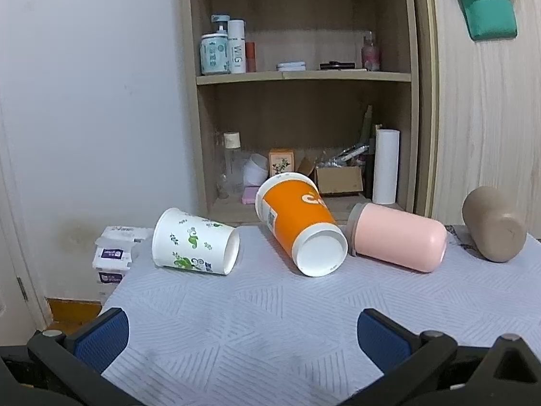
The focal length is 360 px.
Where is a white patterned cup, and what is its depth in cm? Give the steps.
Location: (185, 242)
Opposite edges: (153, 235), (238, 247)
Apparent span = √((238 − 153)² + (247 − 235)²) = 86 px
True span ≈ 9.6 cm
Distance = focal length × true span / apparent span = 360 × 9.6 / 86 = 40.2 cm
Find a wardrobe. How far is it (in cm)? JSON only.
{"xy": [518, 103], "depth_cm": 56.3}
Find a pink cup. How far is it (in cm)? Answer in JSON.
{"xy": [409, 240], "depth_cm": 35.9}
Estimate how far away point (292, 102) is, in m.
0.95
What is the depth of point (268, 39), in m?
0.89
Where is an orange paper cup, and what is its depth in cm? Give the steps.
Location: (288, 203)
Opposite edges: (279, 242), (325, 205)
Apparent span = √((325 − 279)² + (242 − 205)²) = 59 px
True span ≈ 6.6 cm
Distance = focal length × true span / apparent span = 360 × 6.6 / 59 = 40.3 cm
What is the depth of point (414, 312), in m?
0.30
